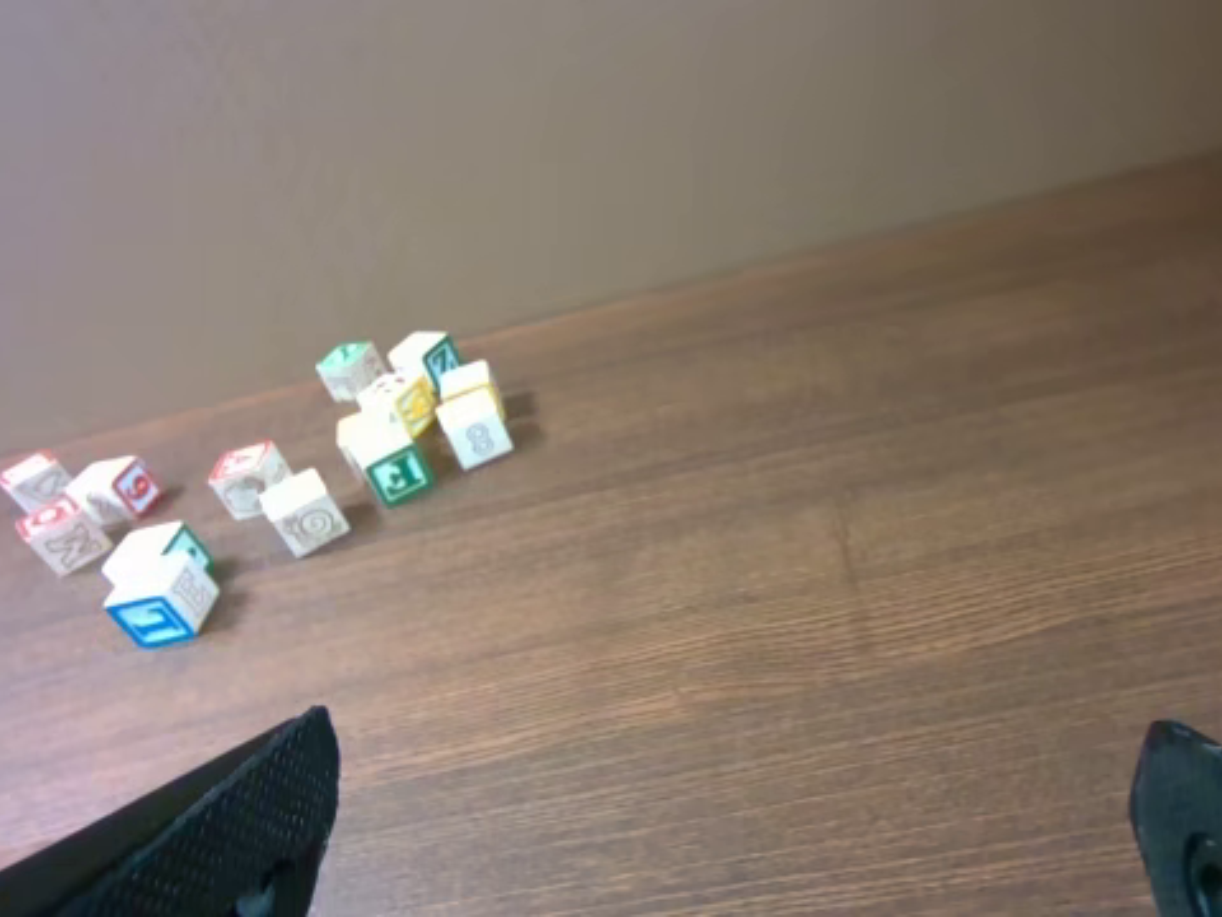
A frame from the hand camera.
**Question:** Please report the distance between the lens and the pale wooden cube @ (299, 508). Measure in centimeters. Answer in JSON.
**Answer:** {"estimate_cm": 42.1}

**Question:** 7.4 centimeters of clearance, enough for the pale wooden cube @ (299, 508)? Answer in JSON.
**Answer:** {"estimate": true}

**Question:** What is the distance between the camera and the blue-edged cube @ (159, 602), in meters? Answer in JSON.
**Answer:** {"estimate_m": 0.384}

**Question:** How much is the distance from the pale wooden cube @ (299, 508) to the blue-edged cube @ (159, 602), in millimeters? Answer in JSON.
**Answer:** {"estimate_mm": 73}

